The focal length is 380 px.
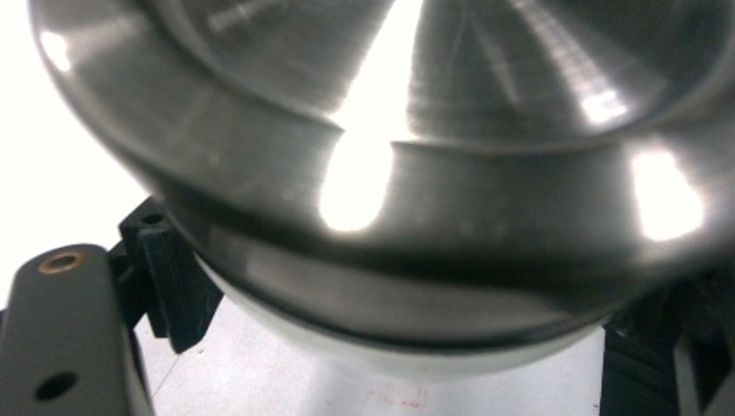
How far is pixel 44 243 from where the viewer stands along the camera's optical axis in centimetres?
20.9

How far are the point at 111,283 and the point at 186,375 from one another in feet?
0.461

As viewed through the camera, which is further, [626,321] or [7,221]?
[7,221]

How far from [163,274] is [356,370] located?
0.444ft

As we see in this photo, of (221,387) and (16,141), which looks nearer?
(221,387)

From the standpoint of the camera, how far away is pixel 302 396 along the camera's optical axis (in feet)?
0.588

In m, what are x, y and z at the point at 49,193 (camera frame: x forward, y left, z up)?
(0.224, 0.191, 0.009)

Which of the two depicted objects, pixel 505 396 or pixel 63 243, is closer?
pixel 505 396

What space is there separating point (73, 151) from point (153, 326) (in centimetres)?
22.4

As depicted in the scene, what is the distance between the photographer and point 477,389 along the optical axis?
18.6 centimetres

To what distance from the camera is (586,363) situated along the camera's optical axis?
0.645 ft

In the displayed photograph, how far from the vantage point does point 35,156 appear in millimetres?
237

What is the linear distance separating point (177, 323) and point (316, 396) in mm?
121

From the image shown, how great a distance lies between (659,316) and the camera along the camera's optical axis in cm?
7.4

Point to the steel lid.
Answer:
[416,130]

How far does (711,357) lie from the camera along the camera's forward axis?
6.1 cm

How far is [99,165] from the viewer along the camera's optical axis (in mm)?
237

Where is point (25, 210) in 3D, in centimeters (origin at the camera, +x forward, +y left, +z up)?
(21.8, 20.0, -0.1)
